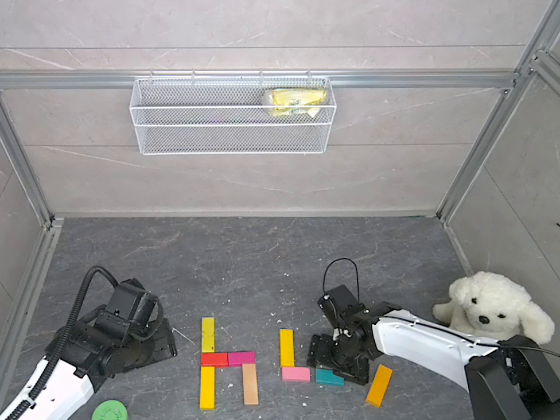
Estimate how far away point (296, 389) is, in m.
0.904
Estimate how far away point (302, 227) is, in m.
1.211
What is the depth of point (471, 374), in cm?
47.5
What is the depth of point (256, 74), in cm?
91.6
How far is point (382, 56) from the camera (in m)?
0.915
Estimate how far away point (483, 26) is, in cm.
86.7
